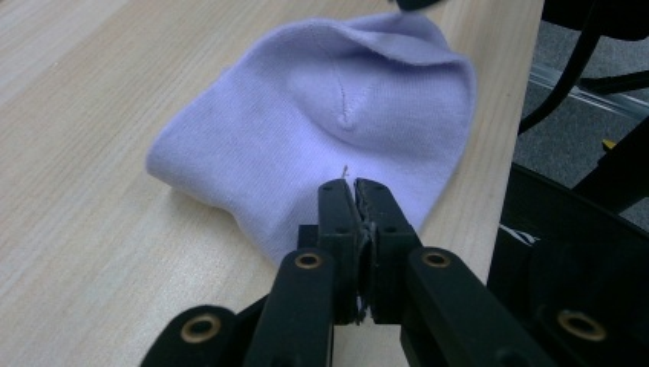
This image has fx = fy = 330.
Q1. Which is closer to the camera if you compare the lilac cloth at (322,130) and pixel (545,81)?
A1. the lilac cloth at (322,130)

Q2. whats closer to the camera pixel (389,104) or pixel (577,101)
A2. pixel (389,104)

Q3. Who is nearer to the camera, pixel (294,190) or pixel (444,231)?
A3. pixel (294,190)

Q4. What's the camera depth reading for pixel (35,286) (cm)? Round it.
A4. 10 cm

Q5. If I'm looking through this camera, how far away is pixel (40,224) (cm)? Round it.
A5. 11 cm

Q6. Straight-line distance, the lilac cloth at (322,130) to pixel (577,101) (cm)? Round it.
A6. 128 cm

